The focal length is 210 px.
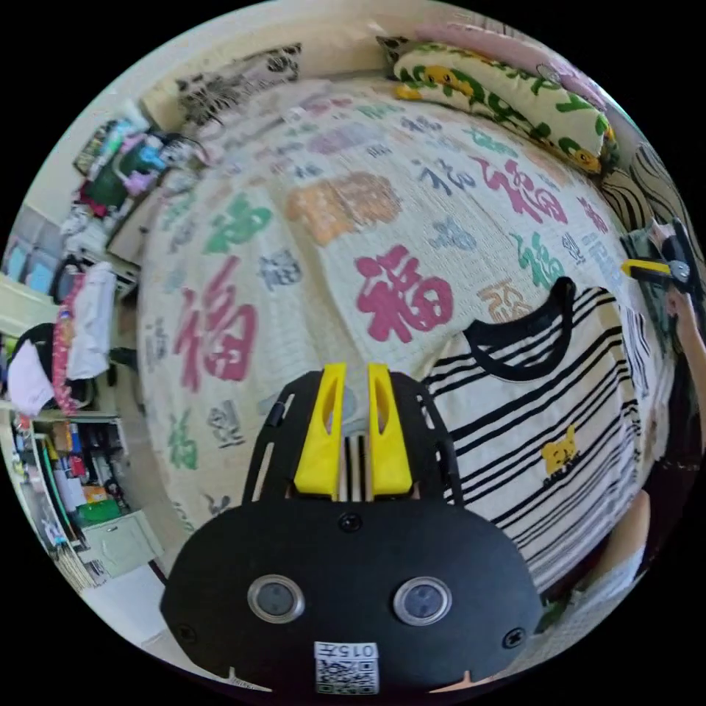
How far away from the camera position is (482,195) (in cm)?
24.9

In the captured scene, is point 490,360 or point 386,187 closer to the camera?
point 490,360

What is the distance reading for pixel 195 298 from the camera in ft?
0.990

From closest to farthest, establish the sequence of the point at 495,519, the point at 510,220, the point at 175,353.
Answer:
the point at 495,519 → the point at 510,220 → the point at 175,353

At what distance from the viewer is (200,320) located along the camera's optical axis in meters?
0.292

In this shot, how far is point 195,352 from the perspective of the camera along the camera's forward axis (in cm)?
28.6

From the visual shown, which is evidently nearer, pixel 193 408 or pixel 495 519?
pixel 495 519

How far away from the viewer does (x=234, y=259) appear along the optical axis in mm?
295

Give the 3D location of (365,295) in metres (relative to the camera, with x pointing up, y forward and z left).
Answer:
(0.080, 0.250, -0.013)

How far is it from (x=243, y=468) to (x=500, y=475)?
349 millimetres

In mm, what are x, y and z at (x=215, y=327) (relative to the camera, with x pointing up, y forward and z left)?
(51, 283, 223)

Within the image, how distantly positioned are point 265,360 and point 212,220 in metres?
0.369

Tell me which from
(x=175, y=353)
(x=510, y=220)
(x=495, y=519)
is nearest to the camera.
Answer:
(x=495, y=519)

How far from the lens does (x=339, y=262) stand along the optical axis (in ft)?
0.852

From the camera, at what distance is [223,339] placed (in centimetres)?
27.7

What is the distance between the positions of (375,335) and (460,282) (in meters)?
0.137

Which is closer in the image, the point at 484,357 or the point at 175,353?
the point at 484,357

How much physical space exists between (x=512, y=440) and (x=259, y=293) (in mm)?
398

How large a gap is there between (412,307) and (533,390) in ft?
0.638

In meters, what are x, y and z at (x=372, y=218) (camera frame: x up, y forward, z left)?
(0.211, 0.267, -0.026)

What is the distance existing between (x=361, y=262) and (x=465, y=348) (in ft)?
0.565

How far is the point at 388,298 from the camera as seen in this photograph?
0.813 ft

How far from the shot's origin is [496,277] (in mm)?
233
